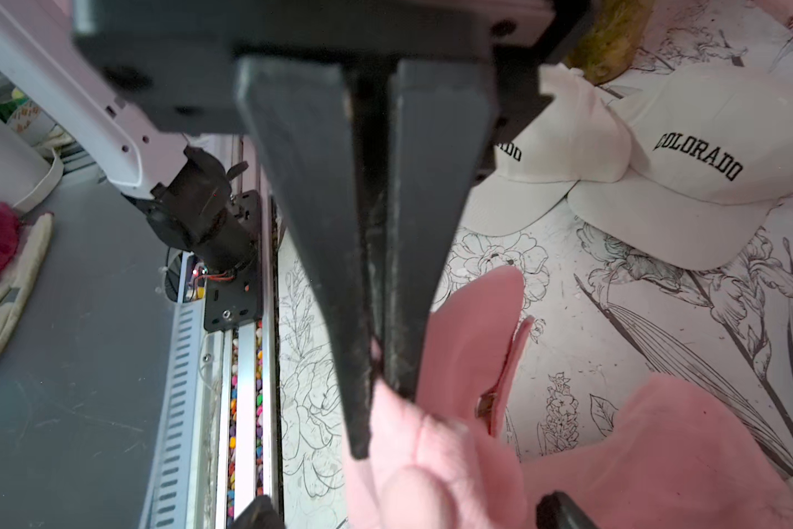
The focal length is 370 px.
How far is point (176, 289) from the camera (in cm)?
49.2
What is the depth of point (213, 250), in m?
0.44
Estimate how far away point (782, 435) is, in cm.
29.5
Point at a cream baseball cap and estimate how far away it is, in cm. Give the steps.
Pixel: (740, 137)
Endpoints: (657, 88), (759, 226)
Size in pixels = sqrt((759 - 657)^2 + (226 - 88)^2) = 172 px
Real size: about 16.8 cm
Depth = focal length * real size / size in pixels = 370 * 16.8 / 172 = 36.1 cm
